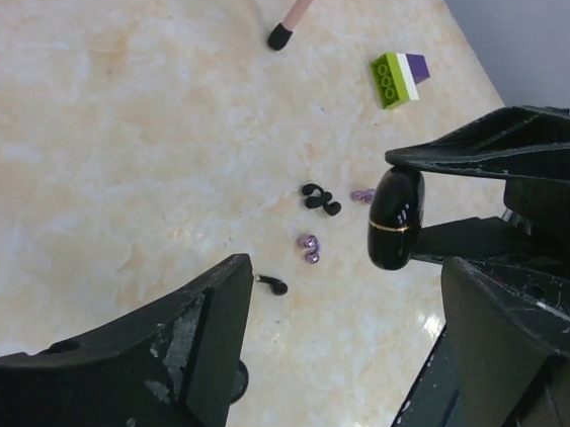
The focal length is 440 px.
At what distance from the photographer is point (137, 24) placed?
1.333 ft

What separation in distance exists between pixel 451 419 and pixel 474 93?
0.496 metres

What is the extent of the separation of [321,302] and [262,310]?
0.222 ft

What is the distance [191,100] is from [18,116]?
0.443 feet

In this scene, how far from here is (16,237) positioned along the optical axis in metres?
0.328

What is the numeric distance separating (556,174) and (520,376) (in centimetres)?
13.2

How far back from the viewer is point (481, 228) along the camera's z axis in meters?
0.237

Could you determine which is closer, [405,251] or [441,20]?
[405,251]

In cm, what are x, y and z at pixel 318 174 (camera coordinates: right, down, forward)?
(3.8, -4.3, 47.9)

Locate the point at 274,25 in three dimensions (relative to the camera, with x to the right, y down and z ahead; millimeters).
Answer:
(-10, -209, 491)

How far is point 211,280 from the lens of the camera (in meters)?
0.119

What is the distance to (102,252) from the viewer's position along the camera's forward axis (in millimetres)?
353

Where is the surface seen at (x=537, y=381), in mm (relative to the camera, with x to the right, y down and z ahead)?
(41, 28, 66)

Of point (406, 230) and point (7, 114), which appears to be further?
point (7, 114)

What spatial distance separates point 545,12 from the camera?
65.3 cm

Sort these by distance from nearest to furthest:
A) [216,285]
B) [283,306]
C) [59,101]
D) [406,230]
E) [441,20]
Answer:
[216,285]
[406,230]
[59,101]
[283,306]
[441,20]

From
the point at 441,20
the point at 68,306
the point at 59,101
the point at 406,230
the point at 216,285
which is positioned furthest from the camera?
the point at 441,20

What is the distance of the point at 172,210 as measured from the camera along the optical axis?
0.388m

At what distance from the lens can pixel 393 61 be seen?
0.539m

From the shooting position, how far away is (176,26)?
1.401 ft

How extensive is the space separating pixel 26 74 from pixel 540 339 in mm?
388

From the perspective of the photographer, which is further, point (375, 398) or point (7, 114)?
point (375, 398)

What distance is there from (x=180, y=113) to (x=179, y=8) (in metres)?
0.109
